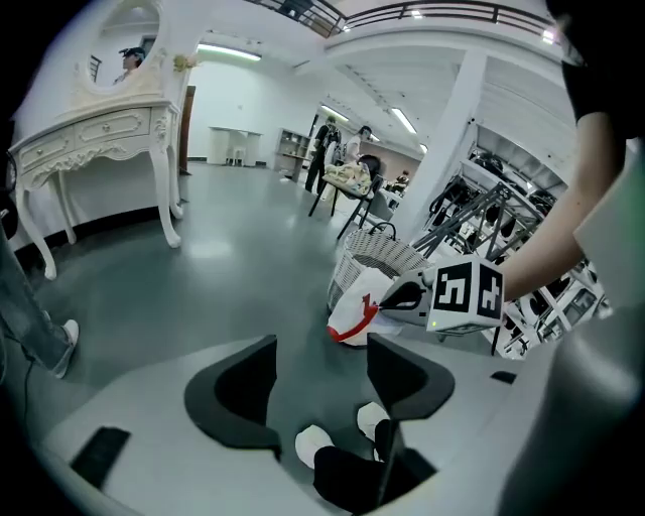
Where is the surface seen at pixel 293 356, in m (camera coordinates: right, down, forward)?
(-0.104, 0.369, 0.515)

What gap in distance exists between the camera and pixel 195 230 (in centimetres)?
84.6

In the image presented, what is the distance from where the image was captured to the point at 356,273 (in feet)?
1.382

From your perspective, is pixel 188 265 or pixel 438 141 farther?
pixel 438 141

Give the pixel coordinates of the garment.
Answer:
(355, 312)

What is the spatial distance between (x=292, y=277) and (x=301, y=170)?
167.18 inches

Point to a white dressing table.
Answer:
(92, 142)

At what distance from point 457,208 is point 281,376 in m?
1.744

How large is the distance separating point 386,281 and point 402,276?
0.121 meters

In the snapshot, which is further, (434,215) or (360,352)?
(434,215)

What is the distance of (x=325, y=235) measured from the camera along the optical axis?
4.523 feet

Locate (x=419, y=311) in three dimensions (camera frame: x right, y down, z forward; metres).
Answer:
(0.144, 0.078, 0.194)

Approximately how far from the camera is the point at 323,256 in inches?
43.30

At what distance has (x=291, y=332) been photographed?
23.24 inches

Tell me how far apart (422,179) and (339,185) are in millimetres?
801

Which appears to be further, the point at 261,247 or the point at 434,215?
the point at 434,215

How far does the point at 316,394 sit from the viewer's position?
427 mm

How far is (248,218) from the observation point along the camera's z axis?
3.892 feet

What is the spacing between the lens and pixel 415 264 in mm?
661
